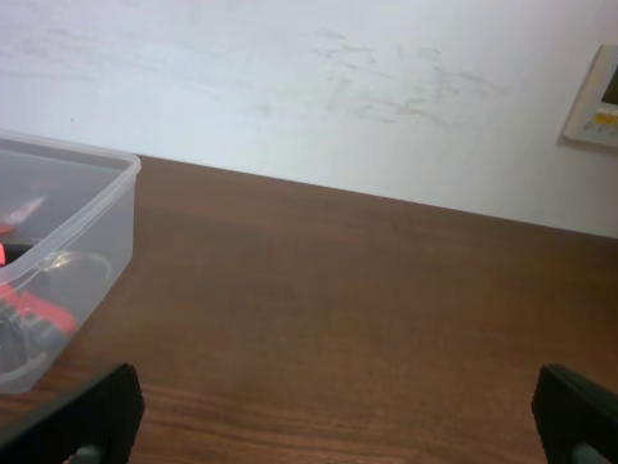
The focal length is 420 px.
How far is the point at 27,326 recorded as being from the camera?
0.249 m

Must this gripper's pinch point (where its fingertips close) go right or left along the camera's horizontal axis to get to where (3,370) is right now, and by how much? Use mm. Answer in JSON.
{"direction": "left", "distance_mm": 184}

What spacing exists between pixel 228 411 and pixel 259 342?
0.067 m

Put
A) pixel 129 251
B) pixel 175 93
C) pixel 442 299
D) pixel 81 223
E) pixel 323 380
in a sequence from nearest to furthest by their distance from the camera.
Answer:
pixel 81 223 → pixel 323 380 → pixel 129 251 → pixel 442 299 → pixel 175 93

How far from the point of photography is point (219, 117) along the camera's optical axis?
59.5cm

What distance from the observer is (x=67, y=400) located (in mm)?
76

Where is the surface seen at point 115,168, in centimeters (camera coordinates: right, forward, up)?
(-16.4, 36.4, 5.4)

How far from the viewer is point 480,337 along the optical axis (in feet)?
1.259

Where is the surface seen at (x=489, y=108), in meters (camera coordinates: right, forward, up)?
(0.252, 0.564, 0.171)

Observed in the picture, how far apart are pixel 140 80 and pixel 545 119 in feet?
1.843

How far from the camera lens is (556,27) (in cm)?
51.0

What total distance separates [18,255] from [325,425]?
294mm

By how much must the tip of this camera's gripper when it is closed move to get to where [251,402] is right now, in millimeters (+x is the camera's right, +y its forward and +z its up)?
(-44, 194, -82)

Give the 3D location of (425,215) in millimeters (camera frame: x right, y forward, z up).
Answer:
(170, 600, 23)

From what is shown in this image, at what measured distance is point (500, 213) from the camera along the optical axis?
64.0 cm

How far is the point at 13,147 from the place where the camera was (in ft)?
1.205

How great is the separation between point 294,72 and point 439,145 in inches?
9.00

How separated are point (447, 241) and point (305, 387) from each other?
0.316 meters

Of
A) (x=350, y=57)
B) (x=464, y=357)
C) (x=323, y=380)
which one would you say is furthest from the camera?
(x=350, y=57)

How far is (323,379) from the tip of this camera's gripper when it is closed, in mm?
233

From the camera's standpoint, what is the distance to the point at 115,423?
0.284ft

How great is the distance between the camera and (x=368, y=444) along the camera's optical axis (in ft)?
0.895

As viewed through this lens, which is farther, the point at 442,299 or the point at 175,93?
the point at 175,93

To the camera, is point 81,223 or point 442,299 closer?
point 81,223

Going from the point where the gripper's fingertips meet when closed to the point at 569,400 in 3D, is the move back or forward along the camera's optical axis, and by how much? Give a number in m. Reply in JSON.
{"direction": "back", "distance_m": 0.017}

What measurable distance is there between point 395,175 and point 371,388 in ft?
1.237

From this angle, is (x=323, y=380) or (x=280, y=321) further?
(x=280, y=321)
